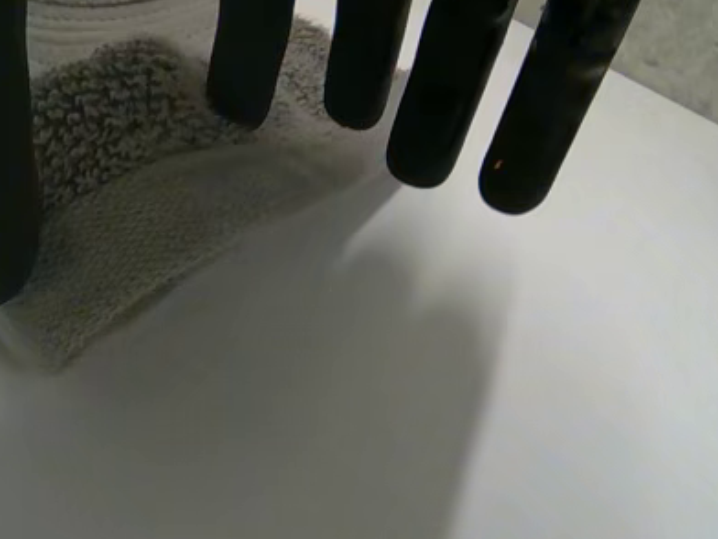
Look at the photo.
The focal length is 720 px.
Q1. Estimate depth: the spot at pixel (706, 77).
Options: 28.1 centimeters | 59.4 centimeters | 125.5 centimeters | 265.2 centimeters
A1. 59.4 centimeters

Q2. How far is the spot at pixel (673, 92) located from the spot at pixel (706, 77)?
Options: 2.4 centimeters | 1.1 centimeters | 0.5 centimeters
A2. 2.4 centimeters

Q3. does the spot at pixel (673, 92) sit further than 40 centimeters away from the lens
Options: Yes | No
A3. Yes

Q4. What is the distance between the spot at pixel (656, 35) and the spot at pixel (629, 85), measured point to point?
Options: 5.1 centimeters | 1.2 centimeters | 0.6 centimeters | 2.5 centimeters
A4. 5.1 centimeters

